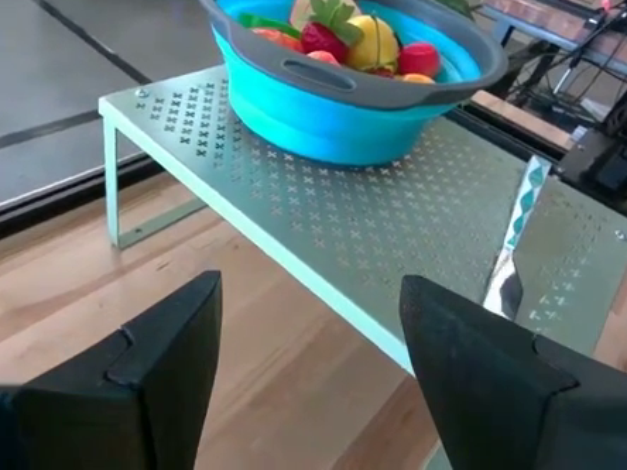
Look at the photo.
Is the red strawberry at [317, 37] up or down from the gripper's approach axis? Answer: up
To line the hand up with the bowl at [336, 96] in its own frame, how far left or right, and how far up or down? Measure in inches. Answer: 0.8 to the right, then 1.5 up
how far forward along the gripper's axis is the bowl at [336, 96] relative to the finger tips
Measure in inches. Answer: 4.4
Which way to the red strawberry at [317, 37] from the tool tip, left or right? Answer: right
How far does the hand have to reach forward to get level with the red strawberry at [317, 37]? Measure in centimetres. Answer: 21.3
